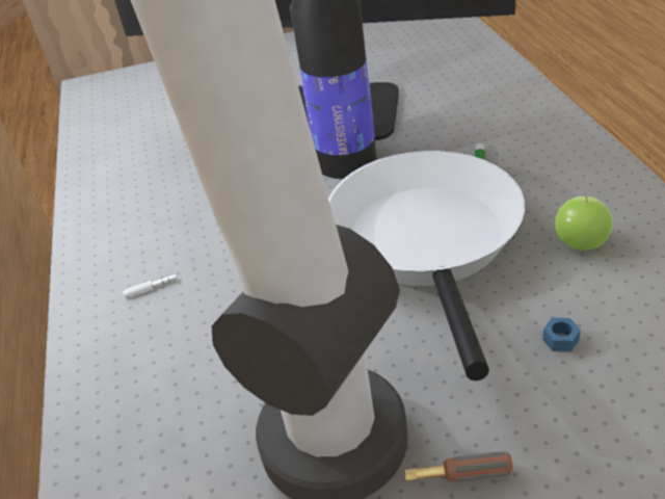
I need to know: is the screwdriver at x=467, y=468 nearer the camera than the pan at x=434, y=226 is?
yes

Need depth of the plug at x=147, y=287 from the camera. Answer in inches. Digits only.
35

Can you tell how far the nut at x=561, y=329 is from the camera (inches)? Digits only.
30

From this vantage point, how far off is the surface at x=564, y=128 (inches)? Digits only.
42

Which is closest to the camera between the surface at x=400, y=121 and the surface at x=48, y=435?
surface at x=48, y=435

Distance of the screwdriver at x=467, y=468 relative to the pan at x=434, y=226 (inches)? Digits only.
14

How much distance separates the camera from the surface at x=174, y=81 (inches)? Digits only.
17

